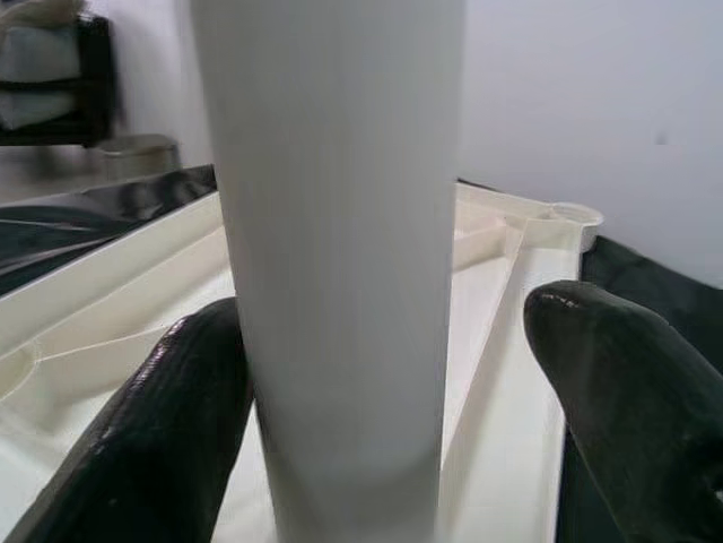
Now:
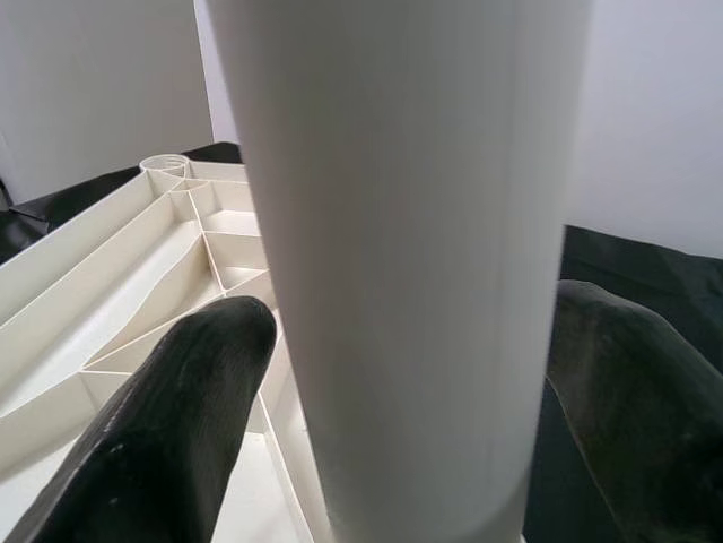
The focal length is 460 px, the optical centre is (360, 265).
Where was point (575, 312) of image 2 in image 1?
on the gripper
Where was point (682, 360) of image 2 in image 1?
on the gripper
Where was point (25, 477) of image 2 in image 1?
hidden
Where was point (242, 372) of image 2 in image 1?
on the gripper
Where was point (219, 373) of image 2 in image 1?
on the gripper
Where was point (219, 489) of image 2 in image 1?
on the gripper
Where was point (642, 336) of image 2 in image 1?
on the gripper
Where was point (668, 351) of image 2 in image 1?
on the gripper
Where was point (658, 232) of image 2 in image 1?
out of view
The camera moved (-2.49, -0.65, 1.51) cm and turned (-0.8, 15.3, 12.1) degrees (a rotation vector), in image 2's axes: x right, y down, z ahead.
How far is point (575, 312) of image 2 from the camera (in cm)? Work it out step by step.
In image 1: it moves with the camera, so can't triangulate
Estimated depth ≈ 7.9 cm
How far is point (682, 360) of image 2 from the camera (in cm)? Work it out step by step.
In image 1: it moves with the camera, so can't triangulate
Estimated depth ≈ 6.3 cm
